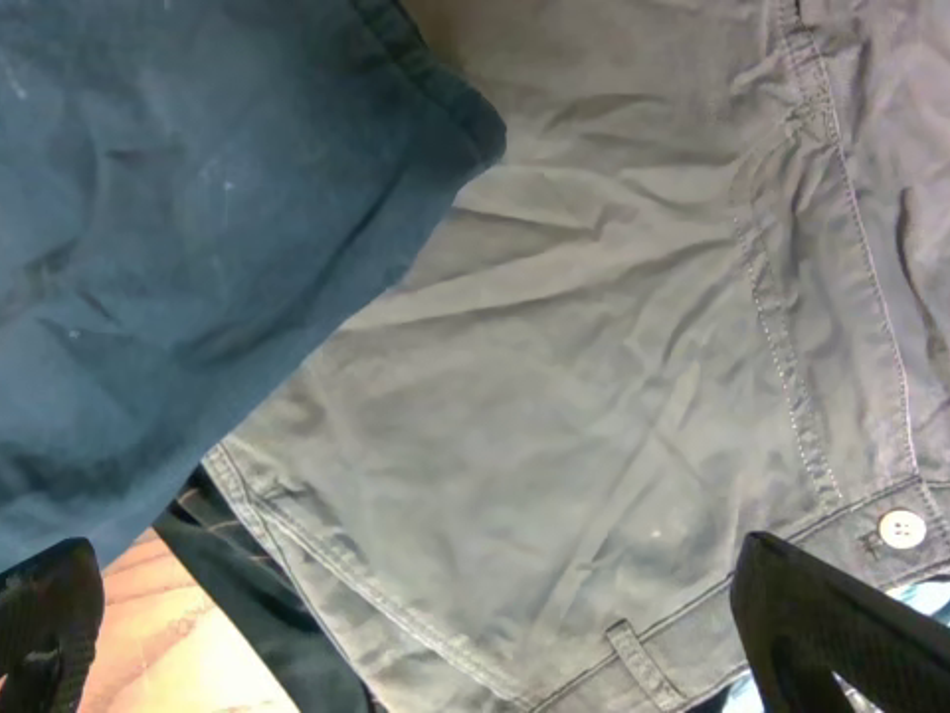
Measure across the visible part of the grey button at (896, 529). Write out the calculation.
True span ~ 2.0 cm
Edges: (877, 529), (927, 529)
Span in the image = 927 - 877 = 50 px
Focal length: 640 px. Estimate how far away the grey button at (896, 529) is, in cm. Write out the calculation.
Distance from the camera = focal length * true span / span in the image = 640 * 2.0 / 50 = 25.6 cm
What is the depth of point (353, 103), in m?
0.243
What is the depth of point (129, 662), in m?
0.281
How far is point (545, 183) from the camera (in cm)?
24.8
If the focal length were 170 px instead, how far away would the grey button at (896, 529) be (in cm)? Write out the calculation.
Distance from the camera = focal length * true span / span in the image = 170 * 2.0 / 50 = 6.8 cm
